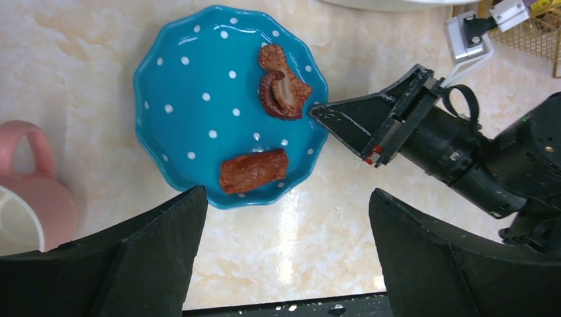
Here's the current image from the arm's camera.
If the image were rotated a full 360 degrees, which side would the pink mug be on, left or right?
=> Left
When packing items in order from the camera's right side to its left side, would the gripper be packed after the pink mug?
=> No
